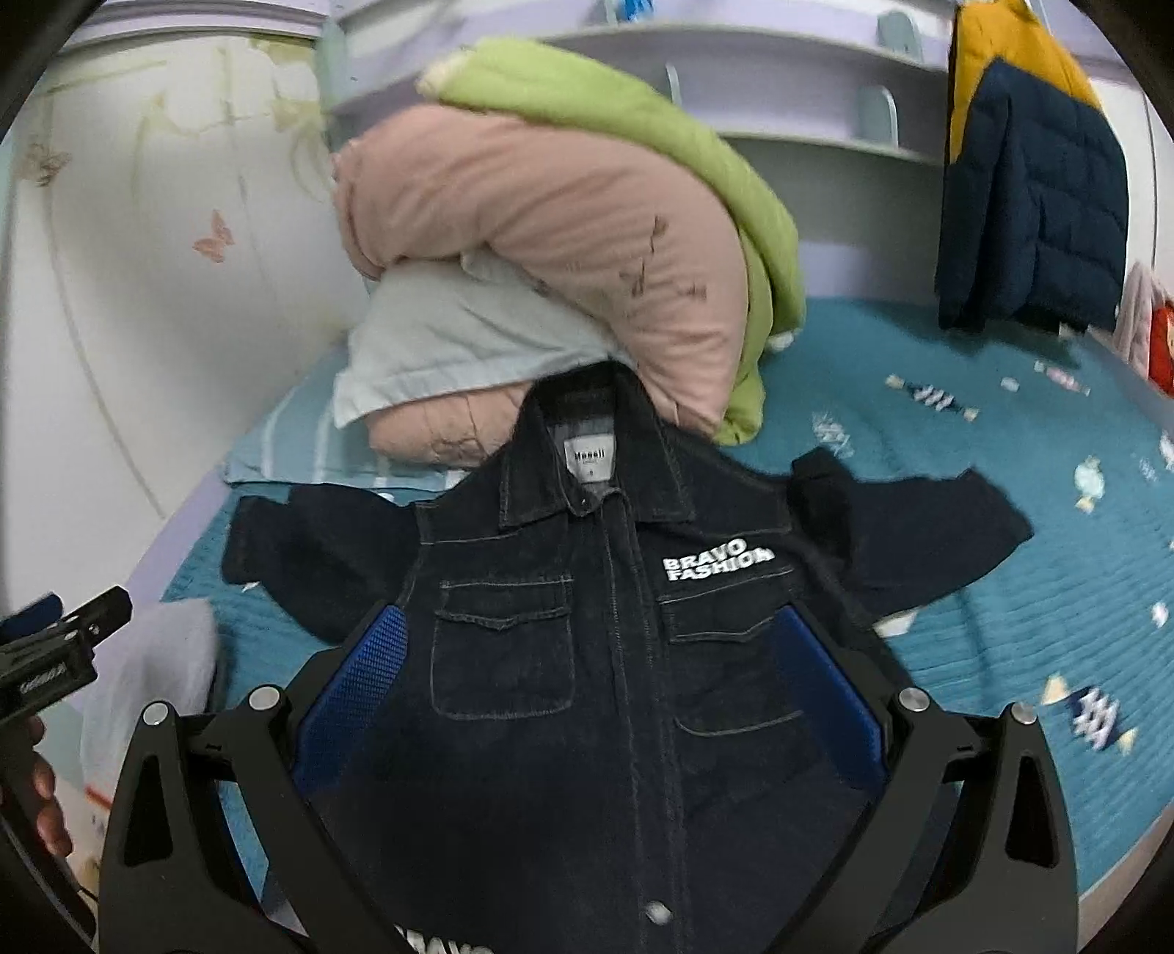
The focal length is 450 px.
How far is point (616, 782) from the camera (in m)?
0.25
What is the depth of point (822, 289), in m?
0.90
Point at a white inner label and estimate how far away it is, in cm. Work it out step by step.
Pixel: (588, 455)
Endpoints: (566, 461), (614, 456)
Apparent span = sqrt((614 - 566)^2 + (461 - 456)^2) = 48 px
Actual span: about 4.9 cm
Distance from the camera = focal length * actual span / apparent span = 450 * 4.9 / 48 = 45.9 cm
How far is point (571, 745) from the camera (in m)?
0.27
